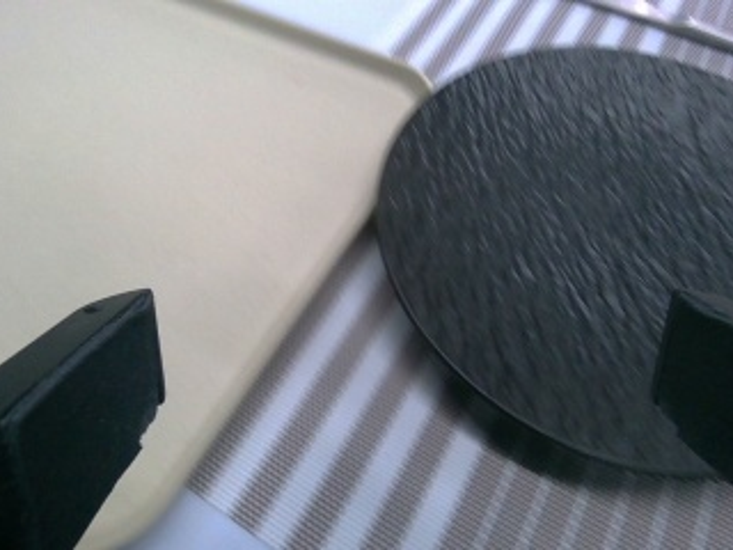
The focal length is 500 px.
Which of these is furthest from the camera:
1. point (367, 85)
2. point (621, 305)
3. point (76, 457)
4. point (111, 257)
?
point (367, 85)

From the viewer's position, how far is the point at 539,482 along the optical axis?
0.595 feet

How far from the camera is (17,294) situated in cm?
21.8

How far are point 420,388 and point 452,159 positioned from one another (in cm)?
10.6

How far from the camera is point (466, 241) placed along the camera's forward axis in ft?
0.696

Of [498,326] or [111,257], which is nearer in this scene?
[498,326]

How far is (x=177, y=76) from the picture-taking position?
0.284 meters

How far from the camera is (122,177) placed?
24.9 centimetres

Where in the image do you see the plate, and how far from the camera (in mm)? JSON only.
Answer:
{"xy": [610, 230], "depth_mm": 219}

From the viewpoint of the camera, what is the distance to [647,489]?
0.180m

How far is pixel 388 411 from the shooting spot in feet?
0.636

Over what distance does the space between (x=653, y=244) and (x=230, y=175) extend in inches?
7.82

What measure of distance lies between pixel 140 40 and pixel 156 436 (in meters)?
0.240

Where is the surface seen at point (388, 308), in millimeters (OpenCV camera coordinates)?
(9, 14, 215)

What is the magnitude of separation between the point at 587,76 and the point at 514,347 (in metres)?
0.156

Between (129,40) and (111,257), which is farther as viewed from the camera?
(129,40)

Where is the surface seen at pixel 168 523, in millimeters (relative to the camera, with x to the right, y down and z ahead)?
(-70, 88, 175)

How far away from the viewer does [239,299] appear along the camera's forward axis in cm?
21.7
